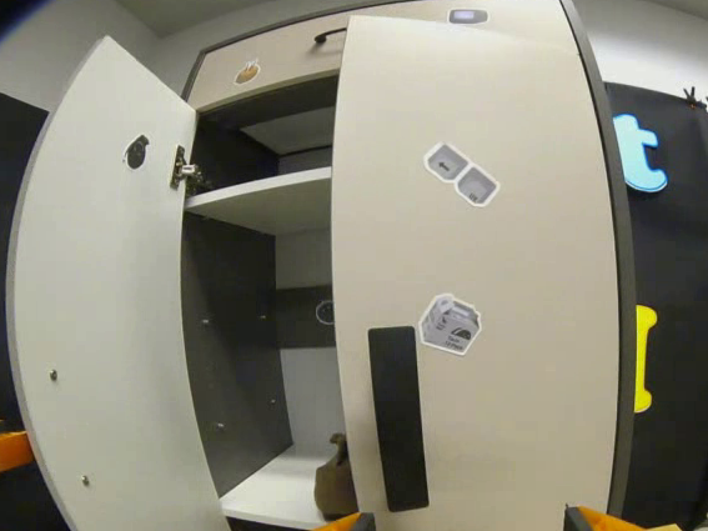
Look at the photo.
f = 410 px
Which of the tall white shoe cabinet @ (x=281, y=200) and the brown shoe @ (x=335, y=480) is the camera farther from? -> the tall white shoe cabinet
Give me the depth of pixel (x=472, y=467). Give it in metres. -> 0.285 metres
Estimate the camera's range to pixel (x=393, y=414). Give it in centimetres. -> 28.7 centimetres
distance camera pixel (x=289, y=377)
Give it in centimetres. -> 73.0 centimetres
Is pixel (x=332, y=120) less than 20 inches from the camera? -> nope
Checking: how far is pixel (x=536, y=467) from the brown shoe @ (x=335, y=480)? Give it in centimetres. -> 23.0 centimetres
